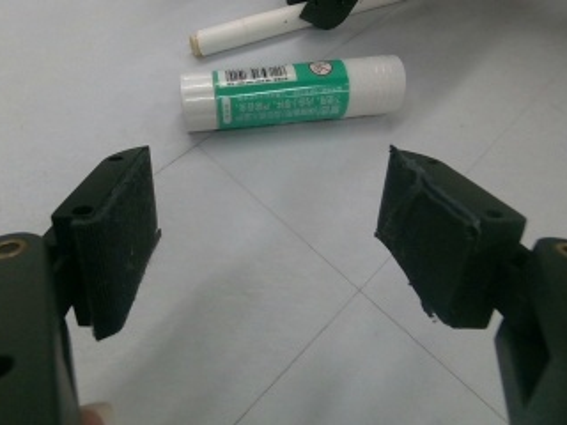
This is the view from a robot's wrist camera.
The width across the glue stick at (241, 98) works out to 2.3 cm.
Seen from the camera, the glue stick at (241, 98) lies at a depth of 15.9 cm.
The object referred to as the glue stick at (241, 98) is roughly 9.4 cm long.
